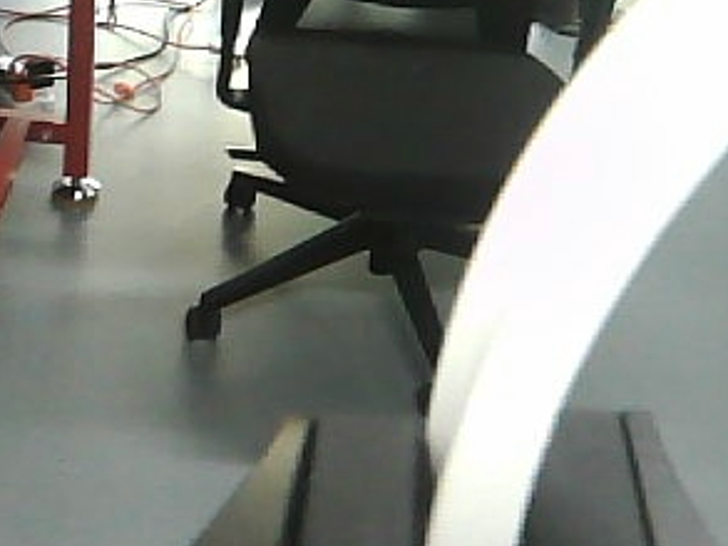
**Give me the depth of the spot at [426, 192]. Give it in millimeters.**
1543 mm

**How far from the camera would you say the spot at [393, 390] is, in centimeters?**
179.7 cm

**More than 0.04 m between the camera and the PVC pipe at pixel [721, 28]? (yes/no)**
yes

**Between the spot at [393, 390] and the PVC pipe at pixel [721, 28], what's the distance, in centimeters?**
172.6 cm

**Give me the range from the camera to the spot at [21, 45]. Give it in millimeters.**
2500 mm

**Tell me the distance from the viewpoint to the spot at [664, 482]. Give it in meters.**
0.093 m

